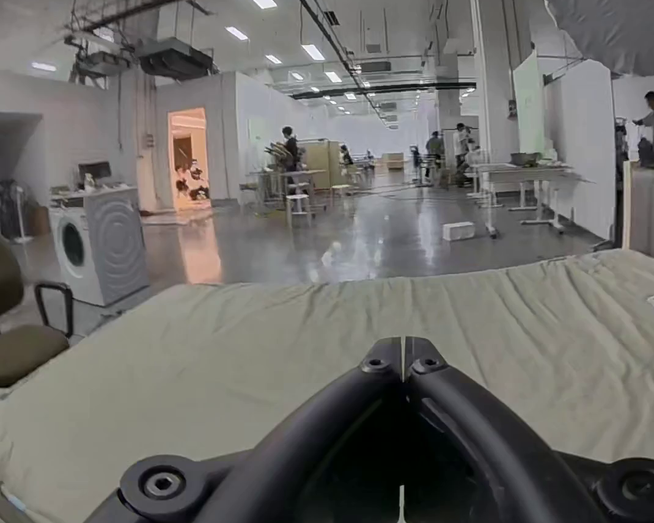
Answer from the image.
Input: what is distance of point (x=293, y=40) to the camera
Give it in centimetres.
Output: That's 701 cm.
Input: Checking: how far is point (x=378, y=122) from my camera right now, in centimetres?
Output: I'd say 730 cm.
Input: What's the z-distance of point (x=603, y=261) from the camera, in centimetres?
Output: 105 cm or so.
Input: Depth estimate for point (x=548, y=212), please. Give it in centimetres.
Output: Around 380 cm.
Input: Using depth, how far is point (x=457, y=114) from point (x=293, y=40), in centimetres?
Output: ~425 cm
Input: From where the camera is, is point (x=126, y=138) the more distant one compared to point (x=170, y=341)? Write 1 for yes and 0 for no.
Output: 1
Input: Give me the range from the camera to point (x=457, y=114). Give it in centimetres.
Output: About 678 cm from the camera.
